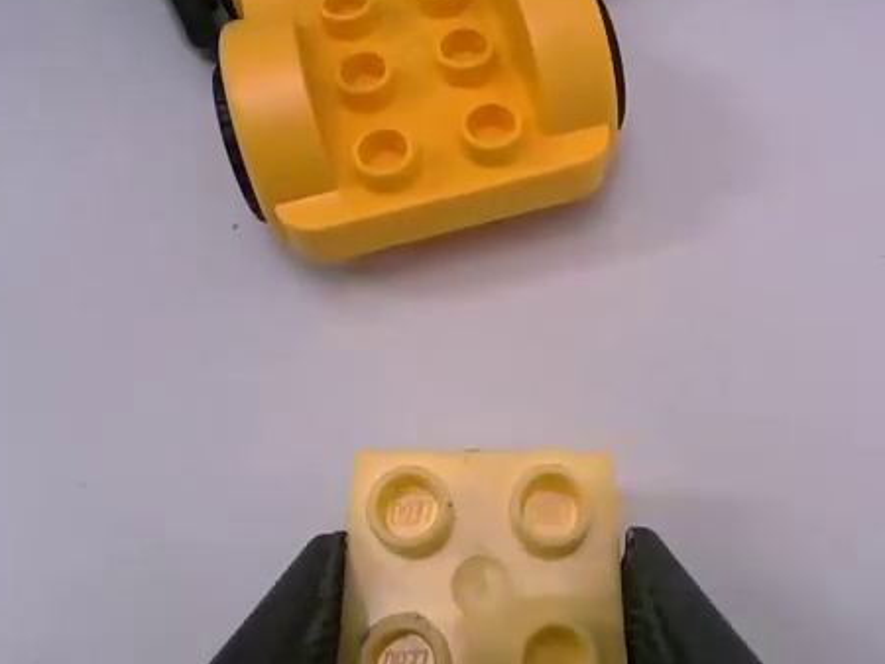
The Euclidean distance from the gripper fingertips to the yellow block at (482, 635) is 1cm.
